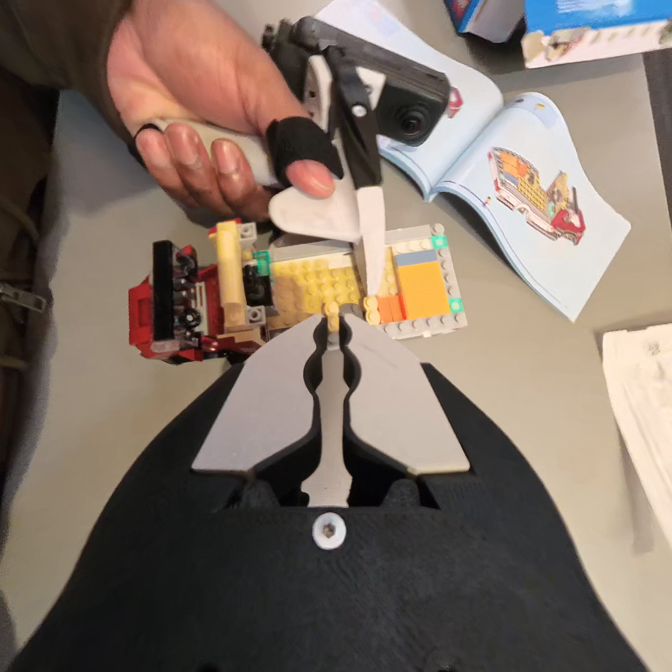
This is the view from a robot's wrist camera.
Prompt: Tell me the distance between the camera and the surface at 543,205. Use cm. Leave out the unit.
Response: 25.3

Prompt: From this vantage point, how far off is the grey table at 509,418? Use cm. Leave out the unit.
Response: 23.8

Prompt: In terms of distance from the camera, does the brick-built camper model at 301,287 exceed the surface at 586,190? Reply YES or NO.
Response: NO

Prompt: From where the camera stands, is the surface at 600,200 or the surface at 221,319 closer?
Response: surface at 221,319

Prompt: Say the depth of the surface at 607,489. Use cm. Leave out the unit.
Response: 24.0

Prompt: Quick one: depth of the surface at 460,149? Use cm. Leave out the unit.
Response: 24.9

